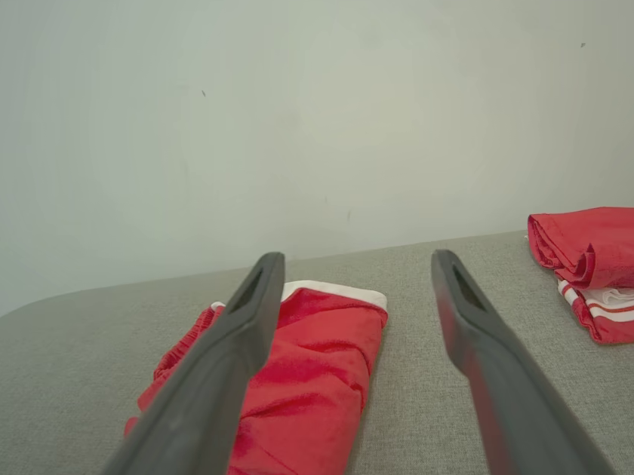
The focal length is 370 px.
A straight line from the red shorts near x=318, y=360 to the spot at x=246, y=308 would be 16.6 cm long.
The straight-line distance between the spot at x=235, y=395 and the spot at x=238, y=54 is 62.6 cm.
From the spot at x=306, y=414 to the spot at x=360, y=124 it is 48.6 cm.
The red shorts near x=318, y=360 appears at a camera distance of 24.2 cm.
